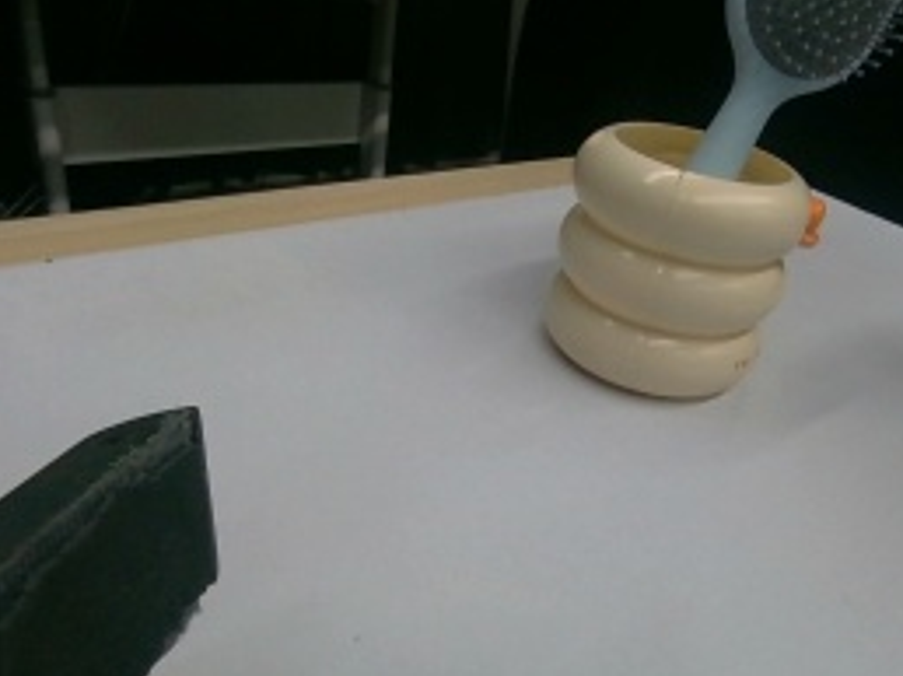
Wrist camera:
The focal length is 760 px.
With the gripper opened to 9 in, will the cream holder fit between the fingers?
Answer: Yes.
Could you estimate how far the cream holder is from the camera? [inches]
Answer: About 11.6 in.
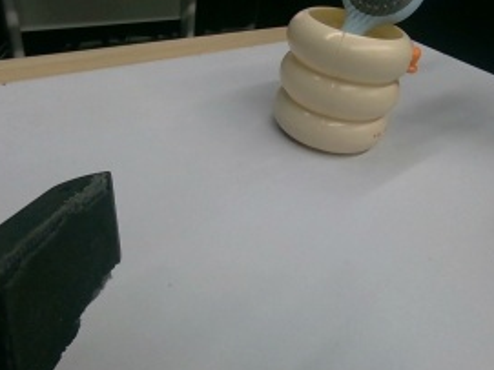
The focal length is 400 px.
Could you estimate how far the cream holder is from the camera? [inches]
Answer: About 11.4 in.
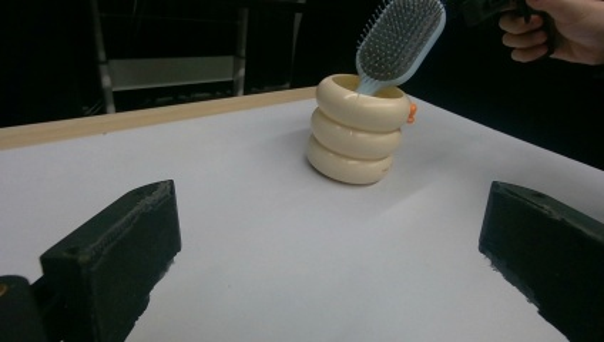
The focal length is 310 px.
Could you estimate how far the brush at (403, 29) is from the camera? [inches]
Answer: About 12.6 in.
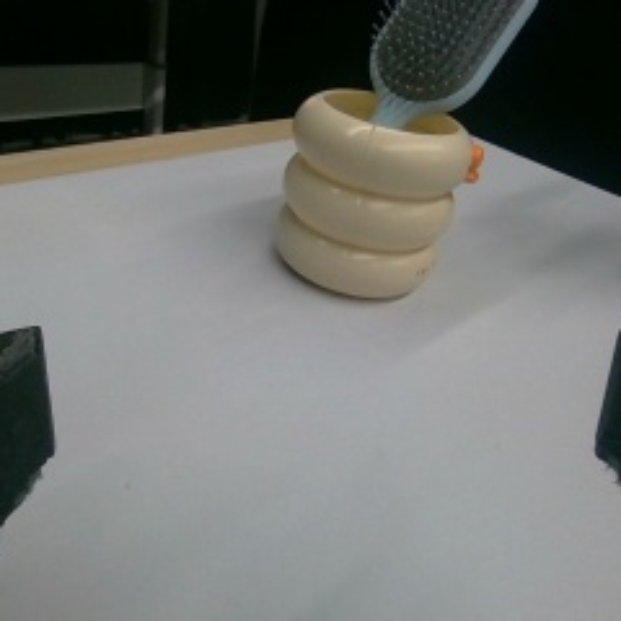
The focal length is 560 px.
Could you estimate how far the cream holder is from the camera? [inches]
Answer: About 11.3 in.
